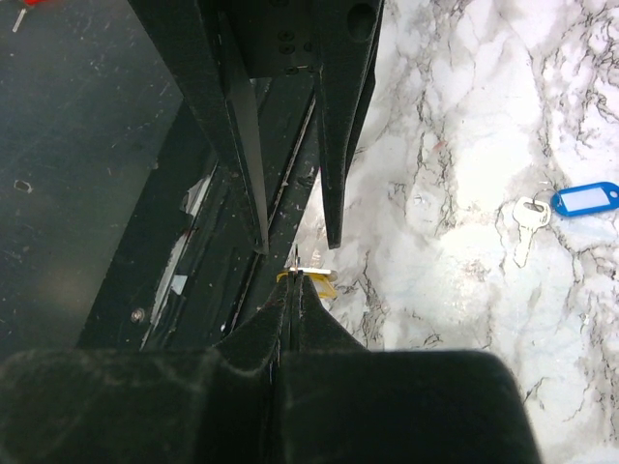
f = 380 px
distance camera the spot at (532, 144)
30 centimeters
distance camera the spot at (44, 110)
40 centimeters
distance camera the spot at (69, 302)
33 centimeters
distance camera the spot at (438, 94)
33 centimeters
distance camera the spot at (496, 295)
27 centimeters
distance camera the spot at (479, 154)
30 centimeters
